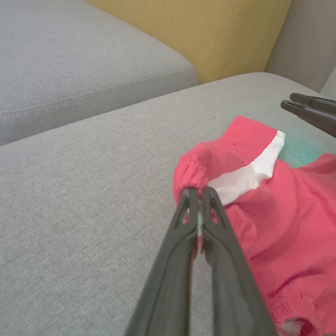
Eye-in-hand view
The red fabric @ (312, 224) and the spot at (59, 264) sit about 246 mm from each other.
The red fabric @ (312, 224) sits 222 mm from the camera.
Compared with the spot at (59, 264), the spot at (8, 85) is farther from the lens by 263 mm.
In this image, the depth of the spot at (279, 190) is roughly 244 mm.
